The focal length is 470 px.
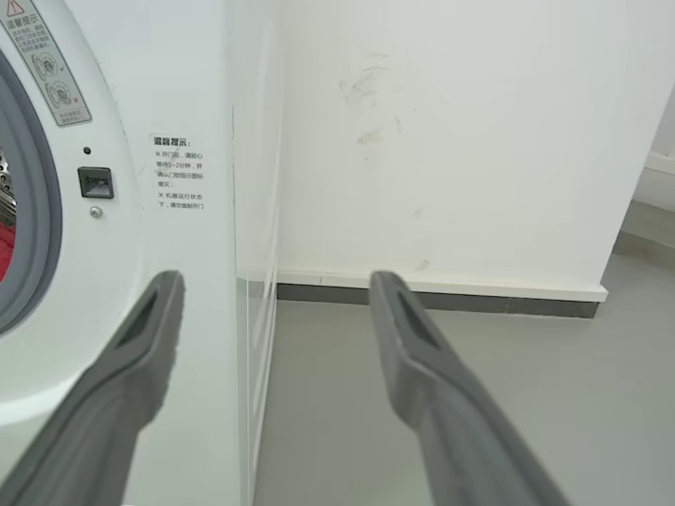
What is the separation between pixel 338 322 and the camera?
1017mm

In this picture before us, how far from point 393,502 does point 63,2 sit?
2.218 feet

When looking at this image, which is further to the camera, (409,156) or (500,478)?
(409,156)

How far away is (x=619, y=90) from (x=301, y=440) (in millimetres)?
808

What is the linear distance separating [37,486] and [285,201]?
0.927 metres

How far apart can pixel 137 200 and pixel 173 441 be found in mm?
237

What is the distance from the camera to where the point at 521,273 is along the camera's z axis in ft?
3.415

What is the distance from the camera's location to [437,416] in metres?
0.083

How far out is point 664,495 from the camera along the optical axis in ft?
2.315

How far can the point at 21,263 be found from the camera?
0.336m

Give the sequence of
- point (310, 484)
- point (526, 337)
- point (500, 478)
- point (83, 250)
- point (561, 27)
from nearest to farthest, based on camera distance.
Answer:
point (500, 478) < point (83, 250) < point (310, 484) < point (561, 27) < point (526, 337)

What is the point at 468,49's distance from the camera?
84.6cm

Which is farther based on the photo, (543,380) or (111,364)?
(543,380)

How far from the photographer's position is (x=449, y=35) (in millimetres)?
836

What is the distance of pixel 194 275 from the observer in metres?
0.326

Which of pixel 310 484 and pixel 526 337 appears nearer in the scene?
pixel 310 484

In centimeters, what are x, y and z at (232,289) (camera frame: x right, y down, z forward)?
(-7.7, 2.7, 33.5)

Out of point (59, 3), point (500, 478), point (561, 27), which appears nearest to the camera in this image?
point (500, 478)

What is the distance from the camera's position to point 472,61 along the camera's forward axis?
855 millimetres

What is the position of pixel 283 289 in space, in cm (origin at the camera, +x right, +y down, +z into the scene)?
(-12.4, 8.4, 106.3)

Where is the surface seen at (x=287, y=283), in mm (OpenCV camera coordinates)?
(-115, 68, 1055)

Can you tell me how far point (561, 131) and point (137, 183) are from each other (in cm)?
83.5

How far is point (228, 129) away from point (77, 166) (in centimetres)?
11.9
